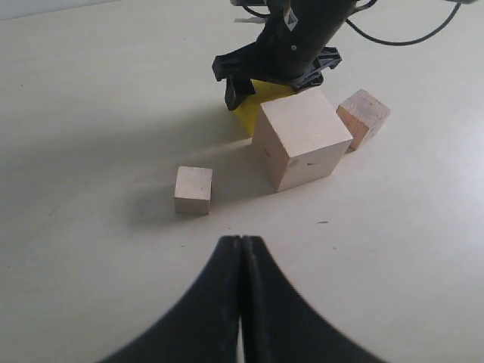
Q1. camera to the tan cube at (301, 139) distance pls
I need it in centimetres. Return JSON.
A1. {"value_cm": 40}

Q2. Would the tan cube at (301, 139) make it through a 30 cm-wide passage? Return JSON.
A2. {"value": true}

